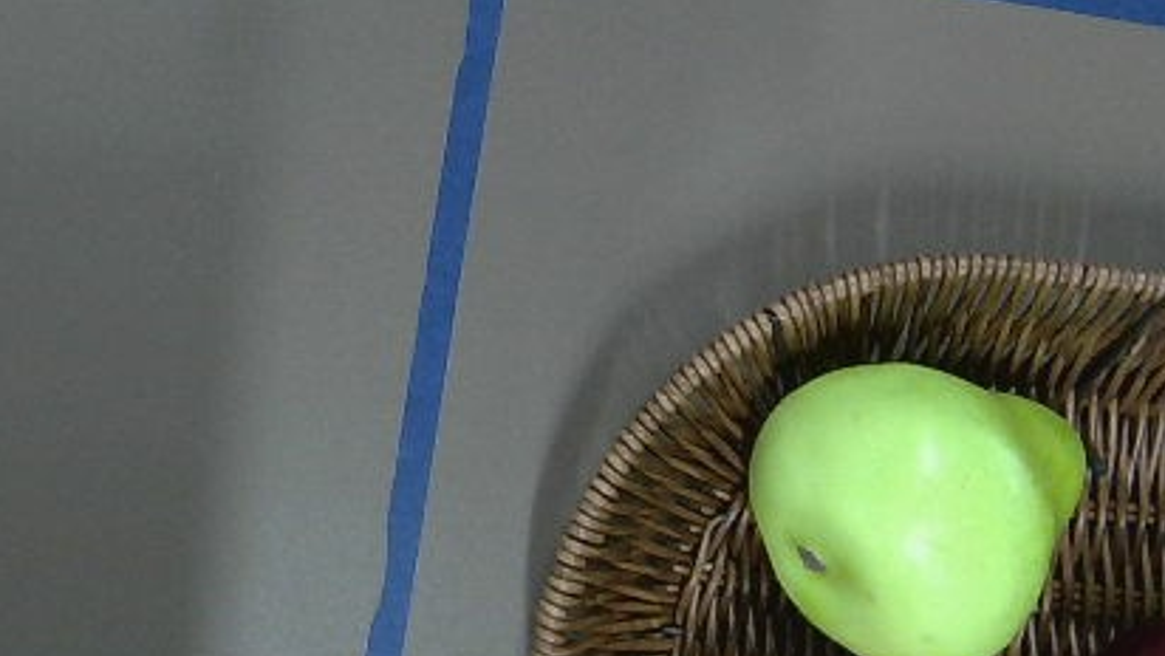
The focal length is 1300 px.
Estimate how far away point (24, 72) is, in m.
0.370
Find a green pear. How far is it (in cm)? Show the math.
Position in the image: (917, 490)
Endpoints: (846, 646), (956, 376)
Size in the image = sqrt((956 - 846)^2 + (646 - 376)^2) = 292 px
Actual size ≈ 7.2 cm
Depth = focal length * actual size / size in the image = 1300 * 7.2 / 292 = 32.1 cm
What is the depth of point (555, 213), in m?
0.372
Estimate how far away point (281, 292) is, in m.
0.370
